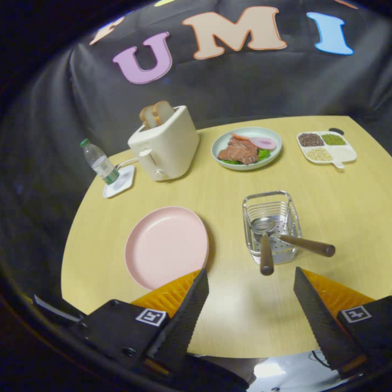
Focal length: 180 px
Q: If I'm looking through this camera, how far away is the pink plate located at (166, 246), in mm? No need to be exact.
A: 380
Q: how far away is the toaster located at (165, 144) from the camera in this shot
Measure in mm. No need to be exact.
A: 435
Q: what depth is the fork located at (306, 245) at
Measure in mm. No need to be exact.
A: 152
